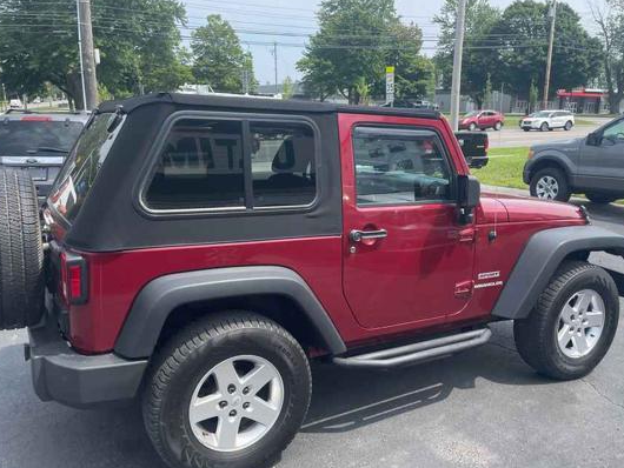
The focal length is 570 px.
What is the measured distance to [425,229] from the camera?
343cm

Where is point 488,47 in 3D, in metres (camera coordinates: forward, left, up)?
(72.00, -22.12, 23.46)

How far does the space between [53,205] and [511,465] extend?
3008mm

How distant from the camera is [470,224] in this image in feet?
11.9

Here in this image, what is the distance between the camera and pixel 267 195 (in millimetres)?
2952

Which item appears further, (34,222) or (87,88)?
(87,88)

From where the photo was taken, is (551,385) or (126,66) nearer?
(551,385)

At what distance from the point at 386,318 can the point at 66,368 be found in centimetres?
176

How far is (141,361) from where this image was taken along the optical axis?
264cm

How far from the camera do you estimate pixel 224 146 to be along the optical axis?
9.27 ft

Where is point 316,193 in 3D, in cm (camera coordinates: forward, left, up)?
(307, -2, 22)

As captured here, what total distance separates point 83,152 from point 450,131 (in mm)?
2248

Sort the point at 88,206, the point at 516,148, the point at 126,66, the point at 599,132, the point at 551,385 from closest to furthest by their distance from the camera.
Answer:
the point at 88,206
the point at 551,385
the point at 599,132
the point at 516,148
the point at 126,66

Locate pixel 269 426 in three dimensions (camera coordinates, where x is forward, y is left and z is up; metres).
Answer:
(2.97, 0.22, -1.01)

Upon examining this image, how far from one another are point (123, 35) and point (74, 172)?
3122 cm

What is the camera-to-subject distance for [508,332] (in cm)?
506

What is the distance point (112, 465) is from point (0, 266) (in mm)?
1198

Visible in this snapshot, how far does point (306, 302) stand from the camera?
9.66 ft

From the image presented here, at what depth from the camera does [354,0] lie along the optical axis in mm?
67532

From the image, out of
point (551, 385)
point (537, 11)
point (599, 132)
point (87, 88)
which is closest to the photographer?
point (551, 385)

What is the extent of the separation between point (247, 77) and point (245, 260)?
435 inches

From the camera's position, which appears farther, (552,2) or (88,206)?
(552,2)

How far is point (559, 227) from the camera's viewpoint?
405 centimetres
